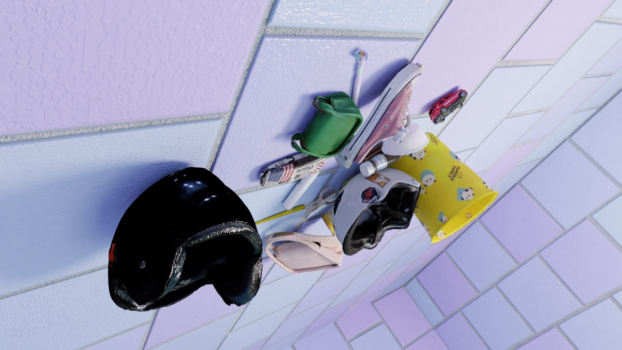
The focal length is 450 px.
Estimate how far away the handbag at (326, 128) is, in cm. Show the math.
Edges: (345, 93), (309, 155)
Physical size ≈ 14.3 cm
Size in the image = sqrt((345 - 309)^2 + (155 - 93)^2) = 72 px
Distance from the camera = focal length * physical size / size in the image = 450 * 14.3 / 72 = 89.4 cm
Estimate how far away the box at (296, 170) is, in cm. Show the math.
Edges: (259, 182), (326, 159)
Physical size ≈ 15.5 cm
Size in the image = sqrt((326 - 259)^2 + (182 - 159)^2) = 71 px
Distance from the camera = focal length * physical size / size in the image = 450 * 15.5 / 71 = 98.2 cm
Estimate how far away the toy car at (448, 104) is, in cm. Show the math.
Edges: (431, 120), (466, 90)
Physical size ≈ 12.0 cm
Size in the image = sqrt((466 - 431)^2 + (120 - 90)^2) = 46 px
Distance from the camera = focal length * physical size / size in the image = 450 * 12.0 / 46 = 117.4 cm
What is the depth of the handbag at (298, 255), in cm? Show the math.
Edges: (265, 252), (343, 252)
Physical size ≈ 22.6 cm
Size in the image = 343 - 265 = 78 px
Distance from the camera = focal length * physical size / size in the image = 450 * 22.6 / 78 = 130.4 cm
